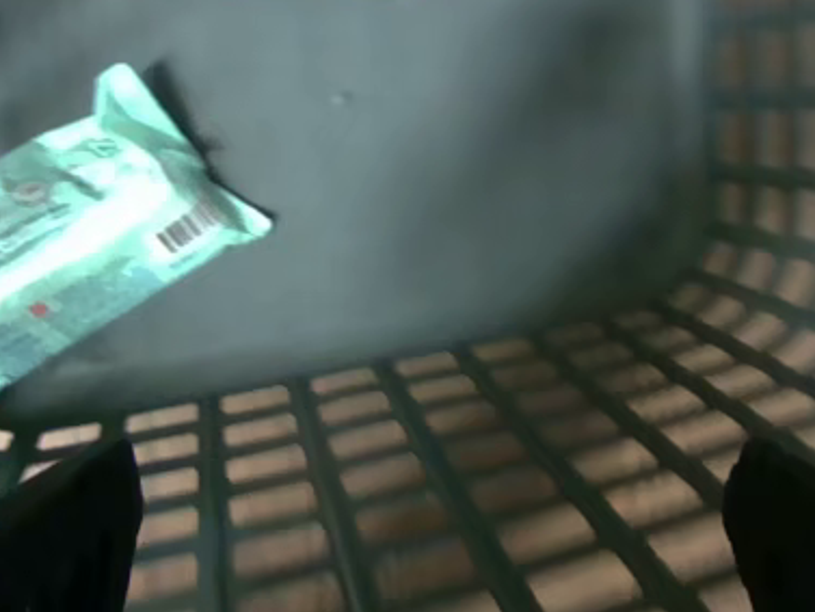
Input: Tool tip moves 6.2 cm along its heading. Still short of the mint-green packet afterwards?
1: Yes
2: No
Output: 1
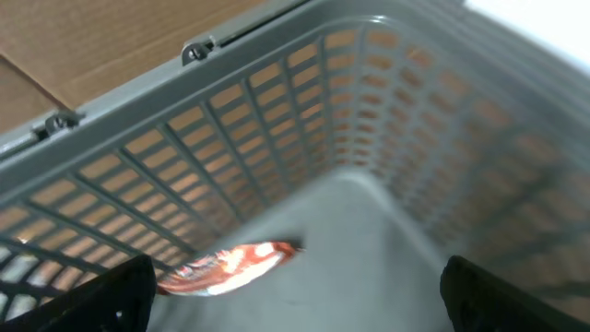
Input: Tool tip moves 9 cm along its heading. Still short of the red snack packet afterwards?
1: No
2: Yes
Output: 2
